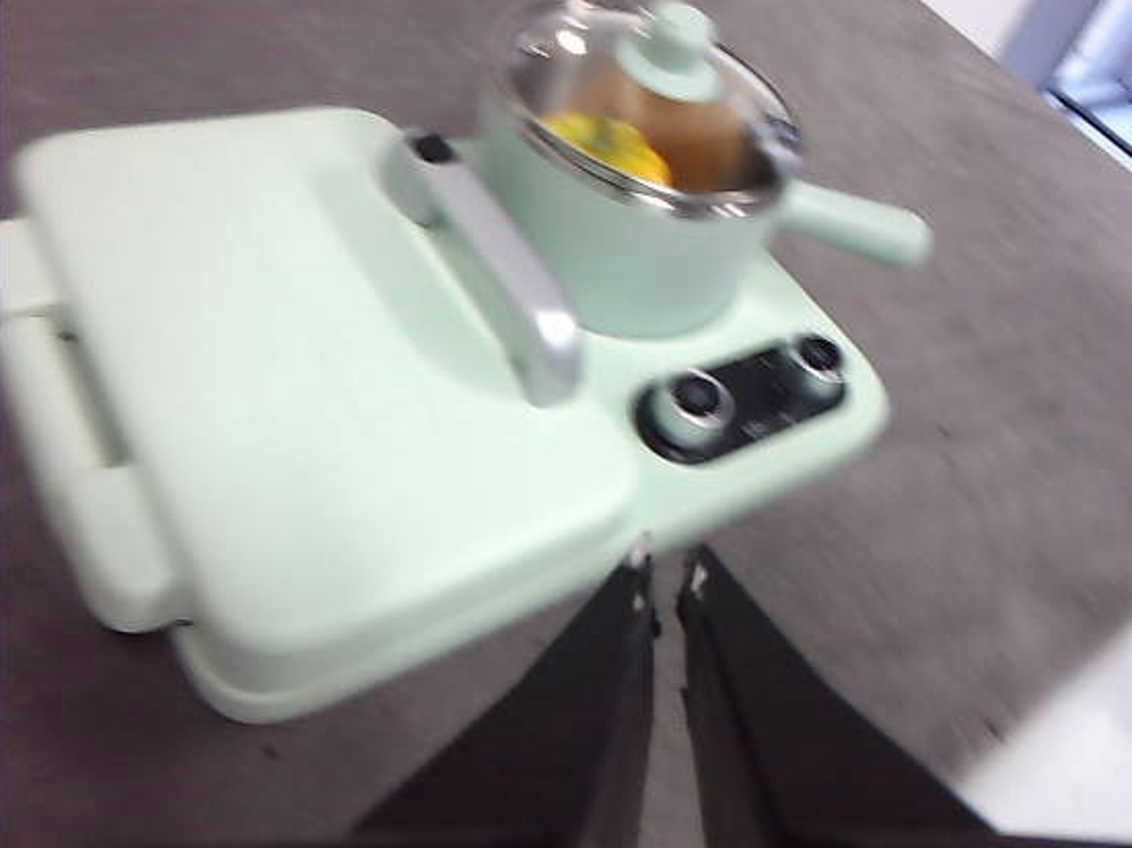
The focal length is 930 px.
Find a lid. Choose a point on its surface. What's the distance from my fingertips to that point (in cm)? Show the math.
Where the fingertips would meet: pixel (677, 579), depth ≈ 12.3 cm
Lid: pixel (610, 118), depth ≈ 49.1 cm
Ahead = object depth - fingertip depth = 49.1 - 12.3 = 36.8 cm
Right of the fingertips ≈ -3.2 cm
Down from the fingertips ≈ -15.4 cm
Straight-line distance = √(ahead² + right² + down²) = √(36.8² + (-3.2)² + (-15.4)²) = 40.0 cm
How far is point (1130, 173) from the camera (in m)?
0.941
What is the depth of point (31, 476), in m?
0.380
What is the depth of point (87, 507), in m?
0.305
